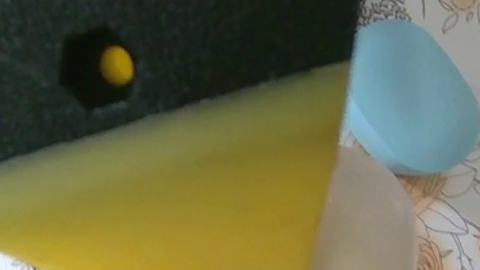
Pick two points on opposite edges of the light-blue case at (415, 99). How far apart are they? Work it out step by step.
True size ≈ 5.2 cm
Edge pixels: (408, 174), (423, 30)
Size in pixels = sqrt((423 - 408)^2 + (174 - 30)^2) = 145 px
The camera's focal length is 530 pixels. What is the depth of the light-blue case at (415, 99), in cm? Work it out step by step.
Depth = focal length * true size / size in pixels = 530 * 5.2 / 145 = 19.0 cm
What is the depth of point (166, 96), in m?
0.038
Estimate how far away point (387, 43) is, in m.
0.185
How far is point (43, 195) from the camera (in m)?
0.043
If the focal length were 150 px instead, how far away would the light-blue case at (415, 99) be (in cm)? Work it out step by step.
Depth = focal length * true size / size in pixels = 150 * 5.2 / 145 = 5.4 cm
